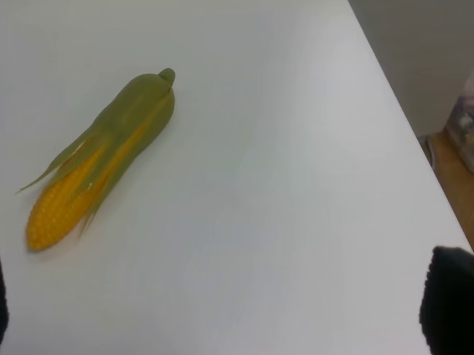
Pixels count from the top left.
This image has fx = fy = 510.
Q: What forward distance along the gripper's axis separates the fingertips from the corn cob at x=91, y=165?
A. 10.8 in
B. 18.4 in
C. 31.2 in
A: A
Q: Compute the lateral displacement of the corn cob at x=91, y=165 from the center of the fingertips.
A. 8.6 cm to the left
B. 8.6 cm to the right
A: A
